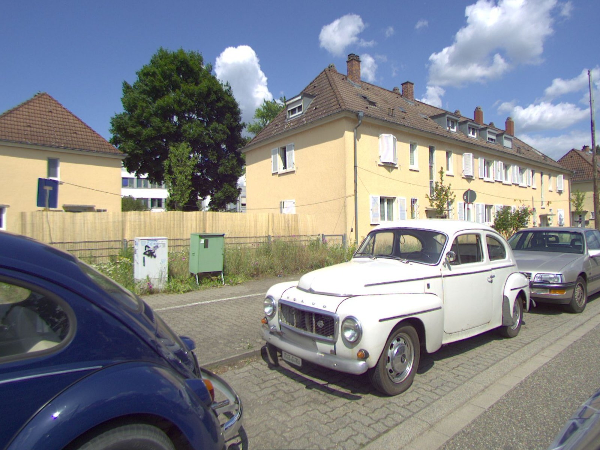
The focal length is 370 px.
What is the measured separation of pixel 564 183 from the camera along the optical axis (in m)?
32.6

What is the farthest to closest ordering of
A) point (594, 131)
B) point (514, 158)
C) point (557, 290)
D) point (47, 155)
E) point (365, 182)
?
1. point (514, 158)
2. point (594, 131)
3. point (47, 155)
4. point (365, 182)
5. point (557, 290)

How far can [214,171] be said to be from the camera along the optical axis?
89.3 ft

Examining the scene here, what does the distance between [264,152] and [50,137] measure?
42.7 feet

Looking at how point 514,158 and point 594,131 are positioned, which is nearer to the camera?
point 594,131

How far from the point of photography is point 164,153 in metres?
25.5

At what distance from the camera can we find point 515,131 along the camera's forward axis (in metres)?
34.7

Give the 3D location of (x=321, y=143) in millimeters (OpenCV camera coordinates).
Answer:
(1017, -3730, 17790)

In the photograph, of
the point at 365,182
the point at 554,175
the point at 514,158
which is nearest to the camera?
the point at 365,182

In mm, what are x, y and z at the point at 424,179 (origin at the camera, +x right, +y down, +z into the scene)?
(6696, -2345, 20059)

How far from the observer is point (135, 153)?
25.0 metres

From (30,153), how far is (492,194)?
28.6 meters

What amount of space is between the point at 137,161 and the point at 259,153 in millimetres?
9198

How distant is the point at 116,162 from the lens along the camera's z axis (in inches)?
959

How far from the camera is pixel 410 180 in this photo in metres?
19.3

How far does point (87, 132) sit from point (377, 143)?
1883cm

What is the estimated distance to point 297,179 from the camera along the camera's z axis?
63.1ft

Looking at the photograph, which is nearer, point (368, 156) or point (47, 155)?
point (368, 156)

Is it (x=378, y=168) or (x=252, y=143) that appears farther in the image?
(x=252, y=143)

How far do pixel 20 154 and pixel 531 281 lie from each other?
25092mm

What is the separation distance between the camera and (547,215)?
3058cm

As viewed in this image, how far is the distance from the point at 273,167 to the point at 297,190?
249cm

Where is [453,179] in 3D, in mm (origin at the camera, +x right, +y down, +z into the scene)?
(8983, -2565, 21844)
